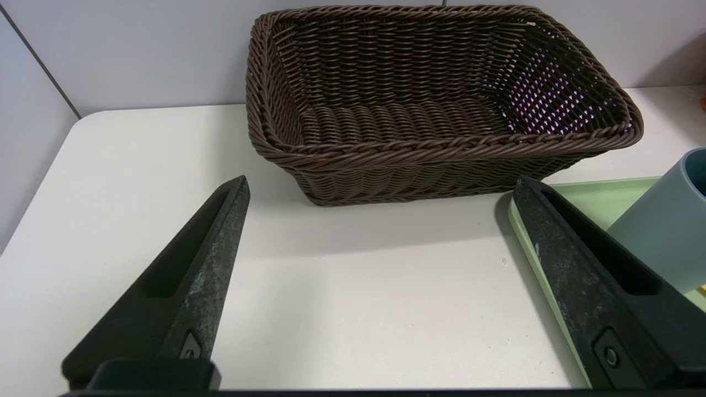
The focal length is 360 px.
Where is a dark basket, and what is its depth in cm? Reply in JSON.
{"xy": [442, 149], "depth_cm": 23.4}
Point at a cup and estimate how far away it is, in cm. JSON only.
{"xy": [667, 232], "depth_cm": 23.4}
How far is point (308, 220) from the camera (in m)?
0.314
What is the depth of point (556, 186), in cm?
33.2
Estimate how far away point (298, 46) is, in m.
0.348
